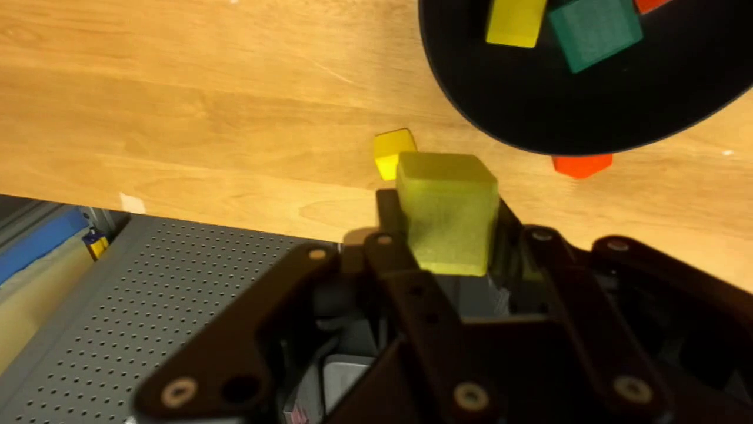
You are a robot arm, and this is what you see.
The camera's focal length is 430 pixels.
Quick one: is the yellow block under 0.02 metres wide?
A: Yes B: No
B
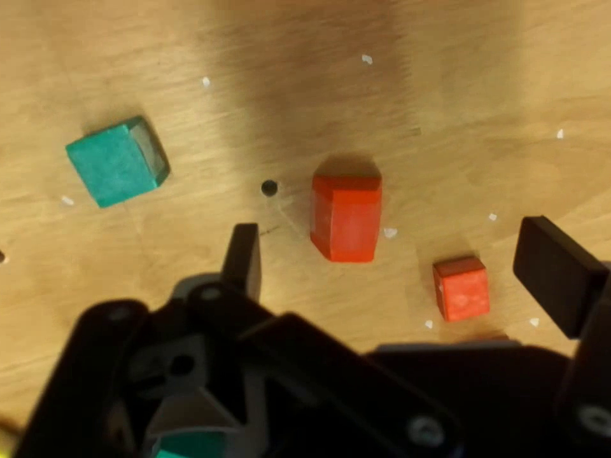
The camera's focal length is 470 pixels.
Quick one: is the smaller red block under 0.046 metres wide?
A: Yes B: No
A
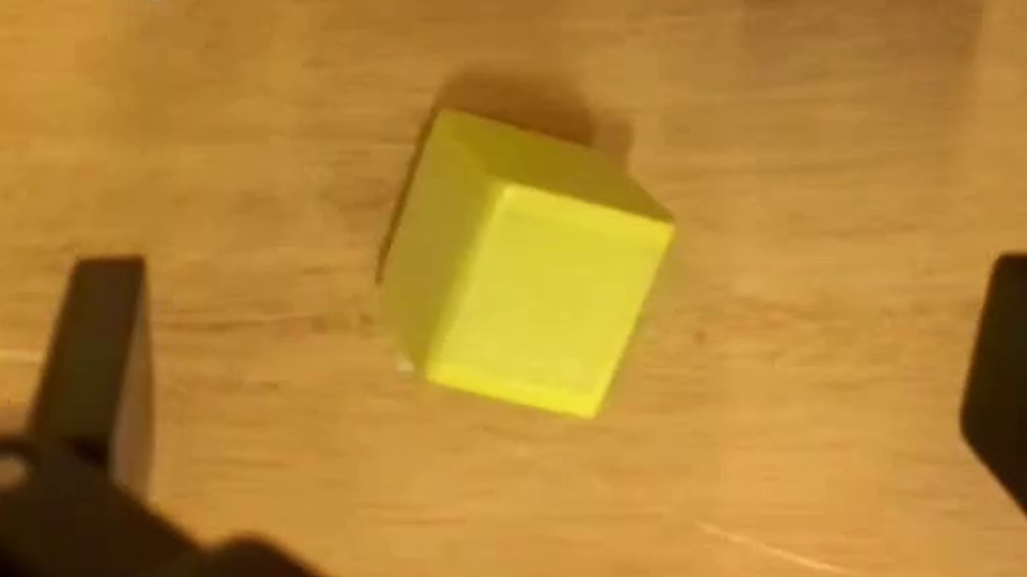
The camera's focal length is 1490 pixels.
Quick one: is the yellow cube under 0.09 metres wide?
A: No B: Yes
B
